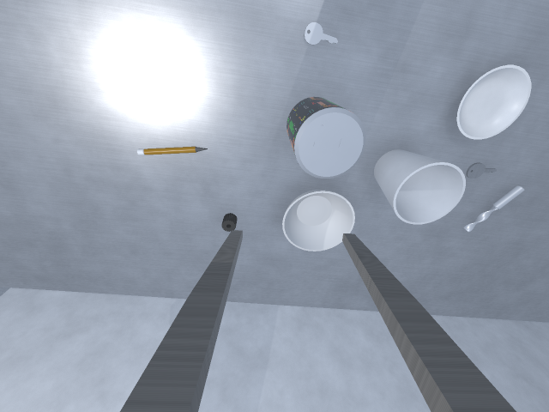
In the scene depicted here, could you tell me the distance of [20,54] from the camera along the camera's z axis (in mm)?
280

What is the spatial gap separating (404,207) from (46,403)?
2.283ft

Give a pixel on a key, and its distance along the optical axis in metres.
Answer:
[317, 34], 0.277 metres

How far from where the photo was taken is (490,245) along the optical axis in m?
0.461

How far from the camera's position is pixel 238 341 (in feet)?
1.836

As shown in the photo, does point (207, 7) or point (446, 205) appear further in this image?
point (446, 205)

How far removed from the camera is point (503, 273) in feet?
1.648

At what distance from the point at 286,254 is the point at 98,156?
0.349 m

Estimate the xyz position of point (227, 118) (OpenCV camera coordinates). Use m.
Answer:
(-0.065, -0.122, 0.324)

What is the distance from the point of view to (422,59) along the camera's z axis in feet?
0.973

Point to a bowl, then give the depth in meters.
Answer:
(317,220), 0.411 meters

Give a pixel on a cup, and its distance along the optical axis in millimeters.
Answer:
(421, 188), 345 millimeters

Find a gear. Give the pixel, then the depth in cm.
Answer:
(229, 222), 38.5 cm

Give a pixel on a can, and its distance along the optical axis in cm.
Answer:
(325, 137), 23.3 cm

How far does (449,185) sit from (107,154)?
0.480m

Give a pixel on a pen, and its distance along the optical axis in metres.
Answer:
(169, 150), 0.336 metres

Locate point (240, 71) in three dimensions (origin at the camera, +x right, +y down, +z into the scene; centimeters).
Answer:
(-4.3, -17.1, 29.6)

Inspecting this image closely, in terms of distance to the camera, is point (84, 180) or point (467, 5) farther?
point (84, 180)

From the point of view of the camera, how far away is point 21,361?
464 millimetres

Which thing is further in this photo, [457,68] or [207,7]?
[457,68]

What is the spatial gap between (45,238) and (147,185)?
230 mm

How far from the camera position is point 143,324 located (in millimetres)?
562

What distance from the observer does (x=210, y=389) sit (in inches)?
18.49
